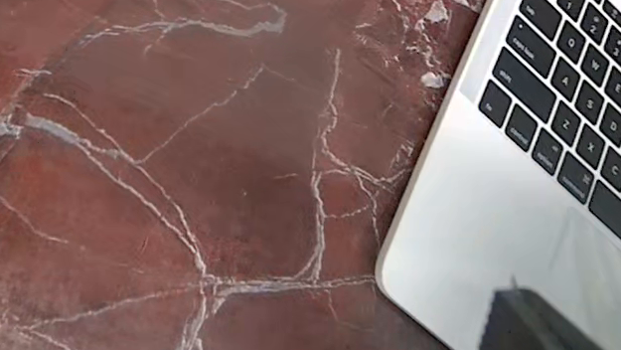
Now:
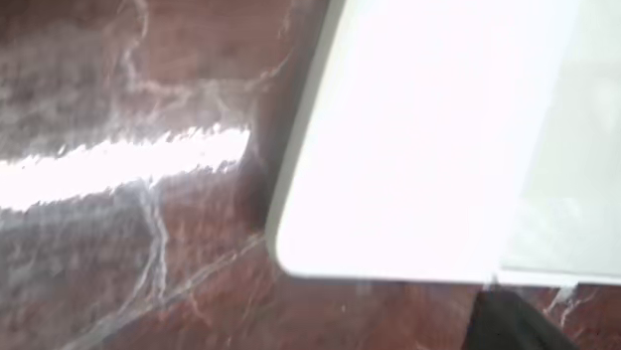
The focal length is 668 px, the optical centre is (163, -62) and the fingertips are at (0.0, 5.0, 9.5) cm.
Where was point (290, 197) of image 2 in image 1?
[392, 247]
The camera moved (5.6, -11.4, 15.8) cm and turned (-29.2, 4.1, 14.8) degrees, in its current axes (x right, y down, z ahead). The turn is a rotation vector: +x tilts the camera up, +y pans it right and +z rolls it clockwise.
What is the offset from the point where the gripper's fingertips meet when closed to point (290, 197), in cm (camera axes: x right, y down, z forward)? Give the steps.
Match in image 1: (392, 247)
Lens distortion: small
With the camera's turn undone = (392, 247) rotated by (29.2, -4.1, -14.8) degrees = (348, -167)
Disparity in y = -167 - 197 = -364 px
Pixels from centre = -167 - (-62) = -105 px
Depth = (focal length · move down - pixels from centre · move ahead) / disparity = (668 · (-11.4) - (-105) · 15.8) / (-364) = (-7615.2 - (-1659)) / (-364) = -5956.2 / (-364) = 16.4 cm
Right of the camera ≈ 3.1 cm
Down from the camera ≈ 5.9 cm
From the fingertips = (right, down, depth) - fingertips = (3.1, 5.9, 16.4) - (0.0, 5.0, 9.5) = (3.1, 0.9, 6.9) cm
Would the fingertips close on that exact spot? no
